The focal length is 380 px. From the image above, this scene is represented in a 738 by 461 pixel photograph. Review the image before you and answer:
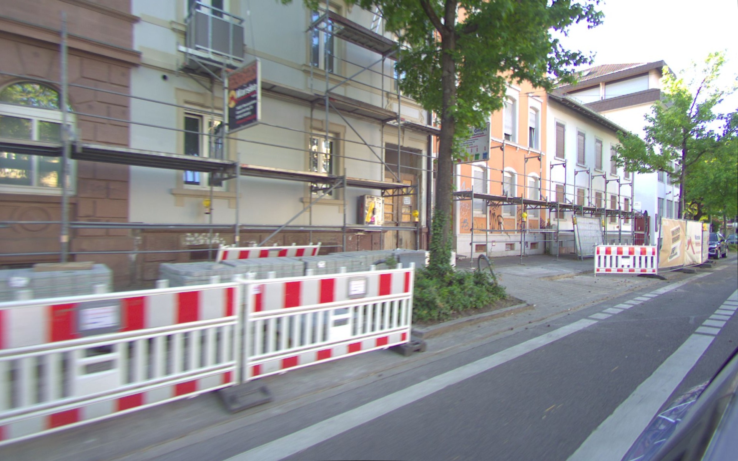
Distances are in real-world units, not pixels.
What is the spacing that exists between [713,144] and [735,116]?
138 centimetres

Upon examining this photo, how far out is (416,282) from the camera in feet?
21.6

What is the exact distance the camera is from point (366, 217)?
1120cm

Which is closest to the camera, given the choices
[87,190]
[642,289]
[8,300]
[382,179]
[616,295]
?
[8,300]

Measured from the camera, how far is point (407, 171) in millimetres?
13284

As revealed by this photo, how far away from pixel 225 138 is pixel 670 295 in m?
10.6

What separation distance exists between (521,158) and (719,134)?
10.3 meters

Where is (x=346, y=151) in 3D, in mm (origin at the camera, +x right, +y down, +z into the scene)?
(-506, -2097, 11225)

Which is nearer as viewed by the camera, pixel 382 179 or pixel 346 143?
pixel 346 143

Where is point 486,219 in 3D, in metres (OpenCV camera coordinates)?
(5.11, -0.26, 15.89)

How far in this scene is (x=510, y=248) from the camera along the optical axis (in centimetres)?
1696

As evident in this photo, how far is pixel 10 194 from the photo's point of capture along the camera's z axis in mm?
6617

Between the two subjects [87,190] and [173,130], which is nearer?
[87,190]

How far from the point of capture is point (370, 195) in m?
11.3

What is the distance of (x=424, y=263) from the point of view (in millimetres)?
7101

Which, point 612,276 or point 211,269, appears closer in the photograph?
point 211,269

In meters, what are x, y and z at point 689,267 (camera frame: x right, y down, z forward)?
(12.53, 1.52, 14.68)

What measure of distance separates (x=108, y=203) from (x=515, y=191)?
51.5 ft

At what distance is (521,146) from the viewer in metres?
18.0

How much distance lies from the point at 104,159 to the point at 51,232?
1.60 m

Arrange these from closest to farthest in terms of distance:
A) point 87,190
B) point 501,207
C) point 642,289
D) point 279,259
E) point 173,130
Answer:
point 279,259, point 87,190, point 173,130, point 642,289, point 501,207

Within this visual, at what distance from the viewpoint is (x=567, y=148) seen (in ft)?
68.6

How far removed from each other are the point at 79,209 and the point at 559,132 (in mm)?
21071
